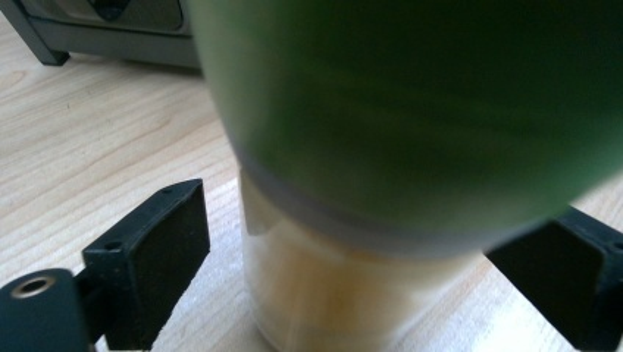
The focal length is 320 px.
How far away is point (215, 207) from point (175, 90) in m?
0.10

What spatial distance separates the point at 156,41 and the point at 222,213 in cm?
12.9

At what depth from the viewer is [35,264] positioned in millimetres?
149

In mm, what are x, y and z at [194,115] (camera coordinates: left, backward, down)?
(78, -212, -41)

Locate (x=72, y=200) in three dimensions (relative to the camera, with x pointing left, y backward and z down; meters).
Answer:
(0.129, -0.170, 0.013)

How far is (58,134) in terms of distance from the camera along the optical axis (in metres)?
0.19

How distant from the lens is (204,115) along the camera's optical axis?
8.39 inches

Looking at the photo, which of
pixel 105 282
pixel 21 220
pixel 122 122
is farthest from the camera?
pixel 122 122

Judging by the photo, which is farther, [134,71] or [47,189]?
[134,71]

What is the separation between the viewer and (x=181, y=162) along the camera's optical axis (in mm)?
190

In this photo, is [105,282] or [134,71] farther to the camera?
[134,71]

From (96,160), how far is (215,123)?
7.2 centimetres

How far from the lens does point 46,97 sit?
20.7 centimetres

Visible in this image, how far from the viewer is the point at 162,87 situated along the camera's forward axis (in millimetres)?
224

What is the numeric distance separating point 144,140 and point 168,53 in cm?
6.6

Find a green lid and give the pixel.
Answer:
(410, 110)

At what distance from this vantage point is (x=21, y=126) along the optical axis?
192 millimetres

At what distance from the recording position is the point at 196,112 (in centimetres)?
21.4
